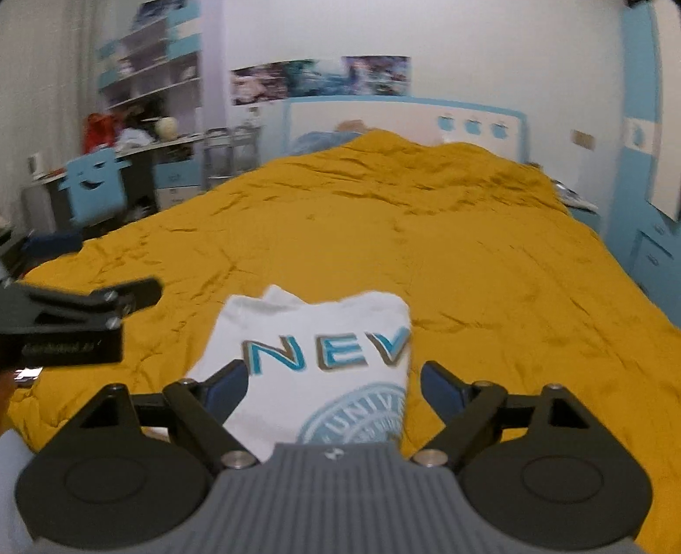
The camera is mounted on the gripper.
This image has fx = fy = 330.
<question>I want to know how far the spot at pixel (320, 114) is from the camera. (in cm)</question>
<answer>Roughly 192.9 centimetres.</answer>
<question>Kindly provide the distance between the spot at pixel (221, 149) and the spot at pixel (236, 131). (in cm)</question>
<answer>Roughly 21.7 centimetres.</answer>
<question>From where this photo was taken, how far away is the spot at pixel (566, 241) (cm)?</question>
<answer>Roughly 79.3 centimetres.</answer>
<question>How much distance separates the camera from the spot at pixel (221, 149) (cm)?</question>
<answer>Roughly 195.4 centimetres.</answer>
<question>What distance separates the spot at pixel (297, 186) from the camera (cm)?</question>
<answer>Roughly 125.7 centimetres.</answer>
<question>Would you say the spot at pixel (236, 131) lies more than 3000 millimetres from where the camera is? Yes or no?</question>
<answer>No.</answer>
